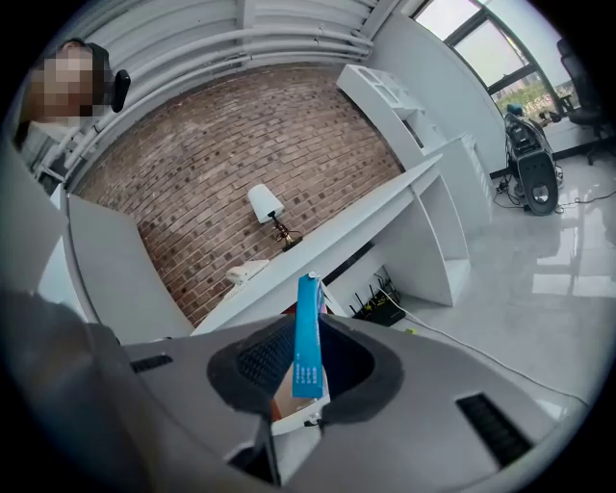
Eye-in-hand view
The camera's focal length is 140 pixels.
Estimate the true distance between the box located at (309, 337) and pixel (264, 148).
Around 112.4cm.
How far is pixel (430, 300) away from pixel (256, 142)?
Estimated: 155.4cm.
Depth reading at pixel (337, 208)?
I'd say 100.5cm.
